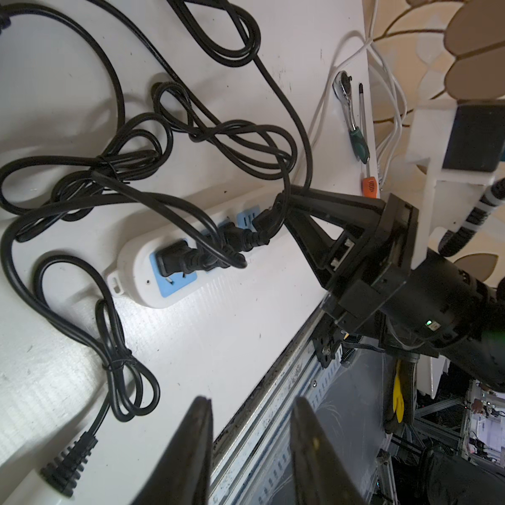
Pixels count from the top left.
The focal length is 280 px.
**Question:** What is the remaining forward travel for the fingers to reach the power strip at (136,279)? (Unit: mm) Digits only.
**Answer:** 101

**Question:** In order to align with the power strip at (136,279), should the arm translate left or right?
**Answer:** left

